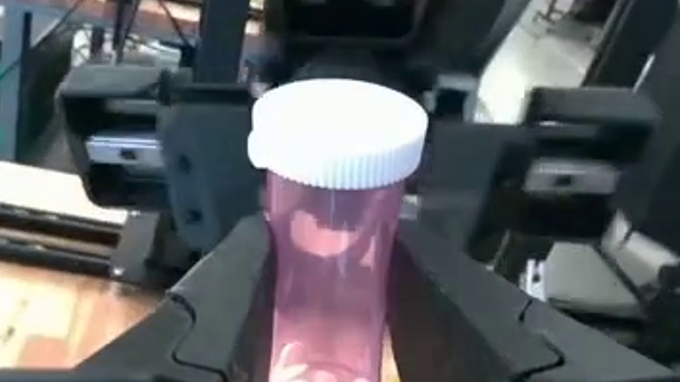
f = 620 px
### Quick one: point (352, 160) nearer the lens than point (206, 33)?
Yep.

### what's the real distance point (352, 160) to point (321, 246)
In centimetres, please.
Approximately 1.6 cm.

### distance camera point (321, 246)
In centimetres, please.
Approximately 10.0 cm.

### In terms of distance from the camera, does point (508, 181) exceed point (573, 333)?
Yep.

